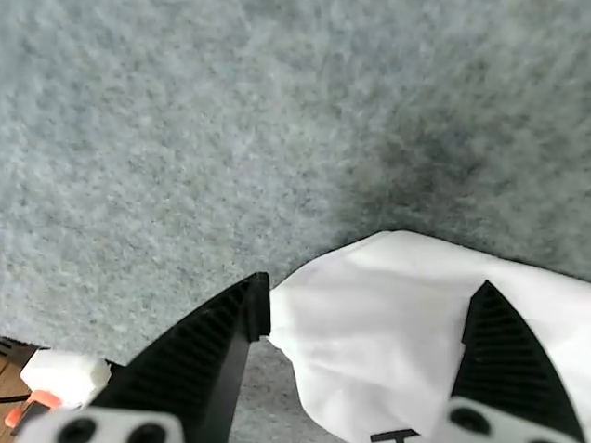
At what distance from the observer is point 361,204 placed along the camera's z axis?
135 mm

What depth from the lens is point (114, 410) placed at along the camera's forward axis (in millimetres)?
78

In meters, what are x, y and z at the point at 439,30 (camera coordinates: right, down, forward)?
(0.032, -0.043, 0.096)

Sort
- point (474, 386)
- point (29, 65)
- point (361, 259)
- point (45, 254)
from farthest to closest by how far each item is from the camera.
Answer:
point (45, 254) → point (361, 259) → point (29, 65) → point (474, 386)

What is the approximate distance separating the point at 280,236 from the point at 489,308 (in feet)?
0.23

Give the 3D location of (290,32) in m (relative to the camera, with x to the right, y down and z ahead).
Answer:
(-0.001, -0.045, 0.100)

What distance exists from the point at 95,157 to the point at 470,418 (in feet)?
0.41

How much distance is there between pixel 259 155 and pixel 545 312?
98 millimetres

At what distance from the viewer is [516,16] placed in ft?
0.30

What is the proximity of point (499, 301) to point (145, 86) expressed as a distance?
11.1 cm

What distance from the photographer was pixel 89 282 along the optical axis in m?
0.19

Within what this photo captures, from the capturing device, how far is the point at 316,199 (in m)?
0.14

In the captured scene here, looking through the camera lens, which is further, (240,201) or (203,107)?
(240,201)

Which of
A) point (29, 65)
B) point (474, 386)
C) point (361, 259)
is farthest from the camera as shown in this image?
point (361, 259)

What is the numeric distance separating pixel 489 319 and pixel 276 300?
2.99 inches

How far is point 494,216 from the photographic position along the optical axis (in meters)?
0.13

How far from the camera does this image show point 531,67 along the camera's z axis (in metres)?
0.10

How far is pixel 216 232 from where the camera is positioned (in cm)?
15.4

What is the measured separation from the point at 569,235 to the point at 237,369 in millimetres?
106

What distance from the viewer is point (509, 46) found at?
9.6cm

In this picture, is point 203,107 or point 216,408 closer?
point 216,408

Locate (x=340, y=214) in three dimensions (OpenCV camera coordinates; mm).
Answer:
(15, -2, 140)

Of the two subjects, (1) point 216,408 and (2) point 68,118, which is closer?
(1) point 216,408
